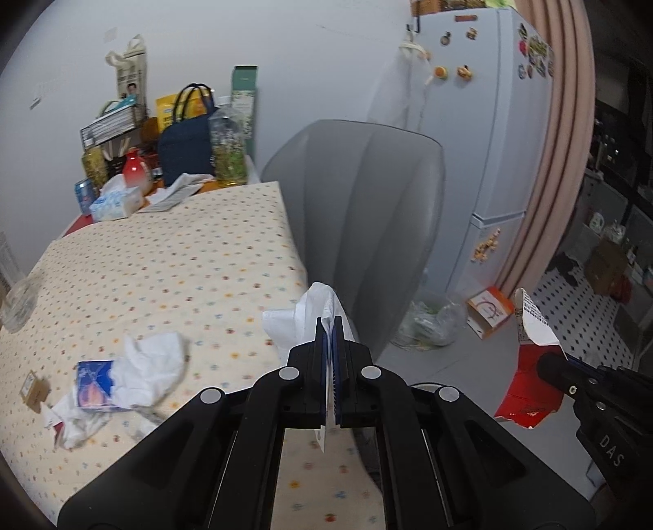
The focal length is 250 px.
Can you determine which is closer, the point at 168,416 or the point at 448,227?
the point at 168,416

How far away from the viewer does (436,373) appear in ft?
3.025

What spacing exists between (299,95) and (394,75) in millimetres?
436

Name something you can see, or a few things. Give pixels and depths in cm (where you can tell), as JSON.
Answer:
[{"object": "brown tag", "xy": [34, 387]}, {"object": "table", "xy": [183, 253], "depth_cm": 35.0}, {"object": "grey chair", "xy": [367, 212], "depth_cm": 52.8}, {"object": "small blue packet", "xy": [95, 385]}, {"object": "white wad", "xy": [304, 321], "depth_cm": 14.5}]

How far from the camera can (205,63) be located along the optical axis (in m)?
0.635

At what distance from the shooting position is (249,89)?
71.5 centimetres

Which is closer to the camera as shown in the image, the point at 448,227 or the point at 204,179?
the point at 204,179

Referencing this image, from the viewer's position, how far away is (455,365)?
943 mm

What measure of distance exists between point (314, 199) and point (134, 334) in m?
0.497

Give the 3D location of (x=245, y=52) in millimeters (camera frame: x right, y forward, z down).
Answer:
(-304, 662, -783)

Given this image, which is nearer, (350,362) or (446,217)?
(350,362)

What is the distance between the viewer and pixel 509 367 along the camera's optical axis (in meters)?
0.893

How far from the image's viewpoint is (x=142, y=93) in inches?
22.92

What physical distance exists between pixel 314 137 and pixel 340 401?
625 mm

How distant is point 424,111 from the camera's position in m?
0.881

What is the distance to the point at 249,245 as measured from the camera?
37.1cm

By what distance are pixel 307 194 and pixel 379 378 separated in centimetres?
58.1

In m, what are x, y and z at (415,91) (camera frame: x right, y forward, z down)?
(0.387, 0.855, -0.737)
